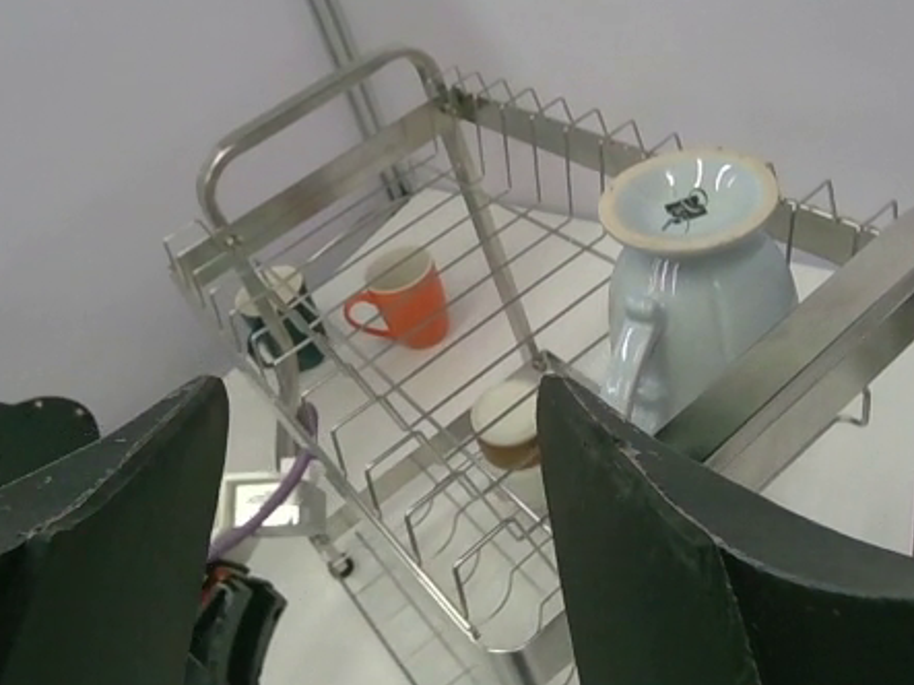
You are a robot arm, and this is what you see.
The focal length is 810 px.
Operator: From the rack at 322,190, is the gripper toward the right or left edge of the image?
Robot: right
Operator: Work out the camera-relative left/right, up/down and forward/back move that takes the blue-grey mug at 690,281 to the spot where the rack at 322,190 is. Answer in centimeters. Use signs: + is left and up and forward.
Robot: 16.2, 6.3, 27.9
